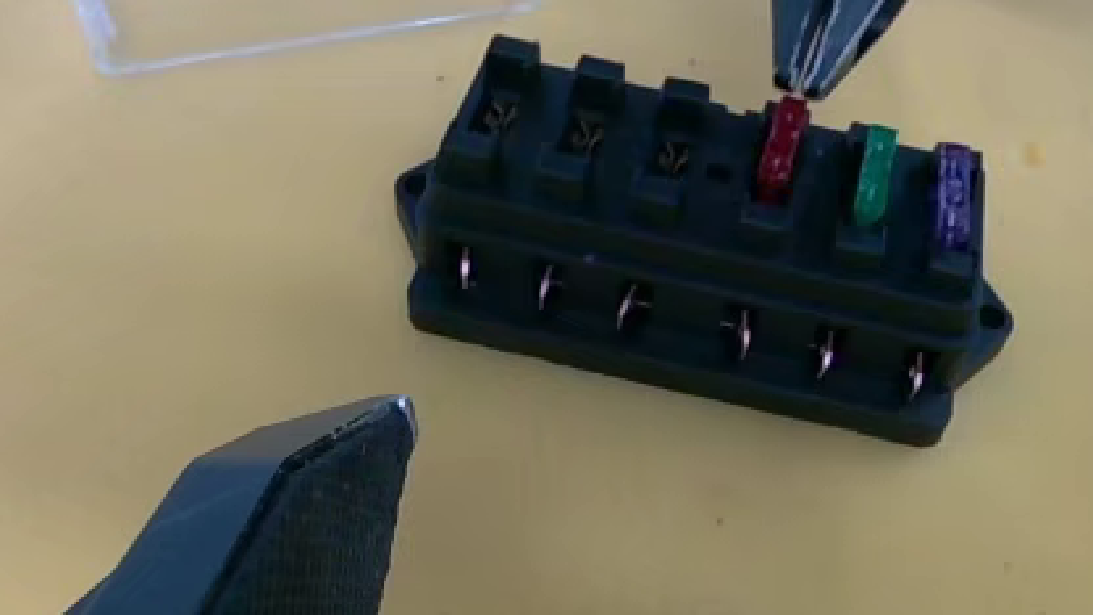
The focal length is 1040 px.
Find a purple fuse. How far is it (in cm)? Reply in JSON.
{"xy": [957, 161], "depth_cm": 18.1}
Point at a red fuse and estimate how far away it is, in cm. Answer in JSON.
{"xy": [776, 169], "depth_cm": 17.4}
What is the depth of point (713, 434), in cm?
18.5
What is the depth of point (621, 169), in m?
0.178
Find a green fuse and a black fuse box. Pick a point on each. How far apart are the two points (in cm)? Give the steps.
Green fuse: at (881, 140), depth ≈ 17.7 cm
Black fuse box: at (595, 222), depth ≈ 17.2 cm
Gap in the image plane ≈ 5.1 cm
Depth gap = 17.7 − 17.2 = 0.5 cm
Total distance = √(gap in the image plane² + depth gap²) = √(5.1² + 0.5²) = 5.1 cm
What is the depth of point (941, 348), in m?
0.175
